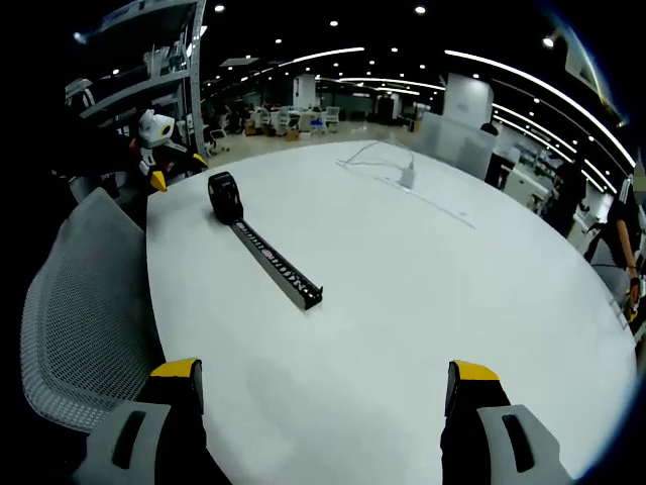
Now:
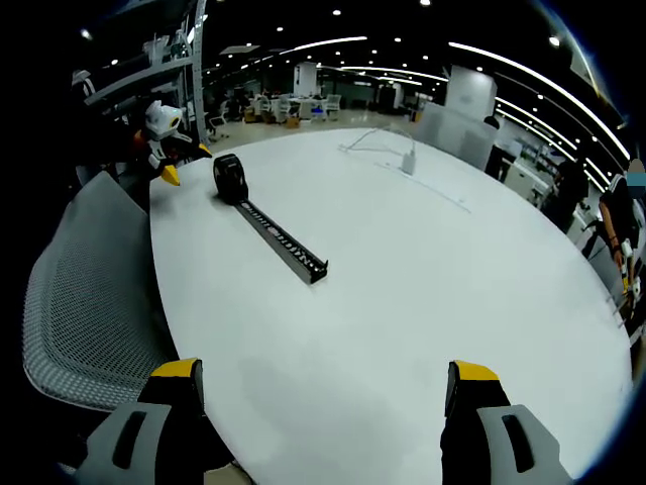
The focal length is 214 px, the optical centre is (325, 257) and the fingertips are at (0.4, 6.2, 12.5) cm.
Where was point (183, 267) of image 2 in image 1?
[177, 289]
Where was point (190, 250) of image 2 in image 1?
[184, 271]
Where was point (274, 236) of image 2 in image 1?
[268, 260]
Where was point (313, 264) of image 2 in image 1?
[307, 289]
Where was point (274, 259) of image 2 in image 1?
[268, 283]
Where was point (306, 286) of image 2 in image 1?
[300, 312]
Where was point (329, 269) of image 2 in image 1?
[324, 295]
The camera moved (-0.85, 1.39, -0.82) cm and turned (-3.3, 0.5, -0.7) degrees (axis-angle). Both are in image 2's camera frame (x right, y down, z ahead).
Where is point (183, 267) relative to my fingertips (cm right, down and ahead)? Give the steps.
Same point in image 1: (177, 289)
Lens distortion: too large to triangulate
Depth ≈ 25.1 cm
Right of the camera ≈ -19.8 cm
Down from the camera ≈ 1.3 cm
From the fingertips = (right, down, depth) - fingertips = (-19.8, 1.3, 25.1) - (0.4, 6.2, 12.5) = (-20.2, -4.9, 12.6) cm
Would closing now pinch that exact spot? no
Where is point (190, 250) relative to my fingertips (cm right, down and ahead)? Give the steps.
Same point in image 1: (184, 271)
Lens distortion: too large to triangulate
Depth ≈ 27.5 cm
Right of the camera ≈ -20.2 cm
Down from the camera ≈ -1.2 cm
From the fingertips = (right, down, depth) - fingertips = (-20.2, -1.2, 27.5) - (0.4, 6.2, 12.5) = (-20.6, -7.4, 15.0) cm
Would closing now pinch that exact spot? no
